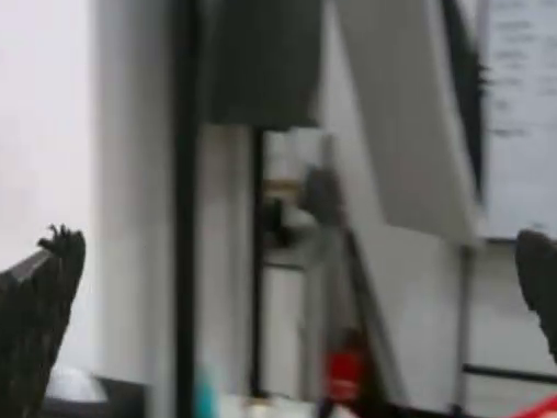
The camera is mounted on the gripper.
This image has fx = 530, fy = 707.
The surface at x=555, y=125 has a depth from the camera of 2.60 meters.
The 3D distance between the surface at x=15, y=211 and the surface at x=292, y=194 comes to 1.79 meters.
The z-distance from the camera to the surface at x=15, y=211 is 0.85 meters.
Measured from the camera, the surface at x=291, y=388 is 1.97 meters away.
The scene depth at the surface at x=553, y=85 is 2.58 meters.
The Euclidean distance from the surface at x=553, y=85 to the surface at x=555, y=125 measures 0.14 meters.
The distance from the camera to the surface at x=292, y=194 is 2.57 meters.
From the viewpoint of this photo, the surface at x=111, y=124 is 0.85 meters away.
